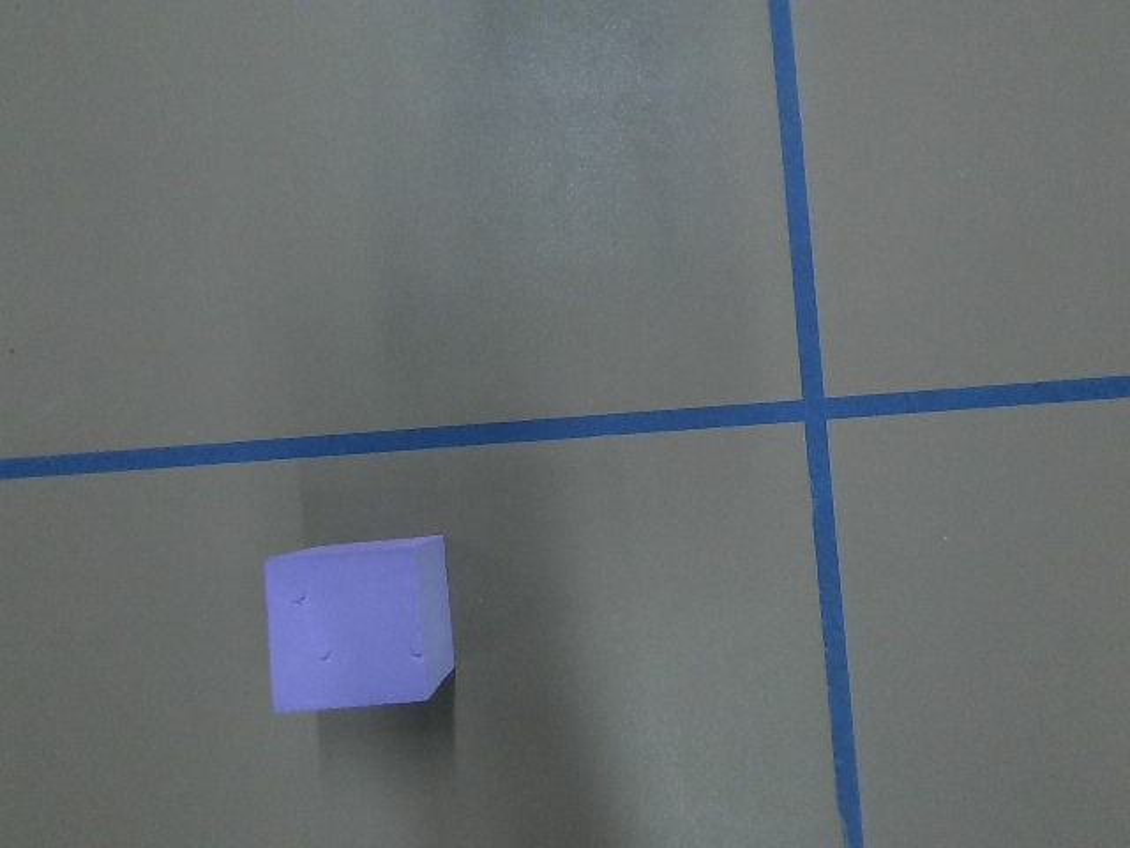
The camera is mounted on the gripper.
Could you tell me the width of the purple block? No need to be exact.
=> ~7 cm
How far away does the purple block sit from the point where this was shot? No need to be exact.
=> ~32 cm
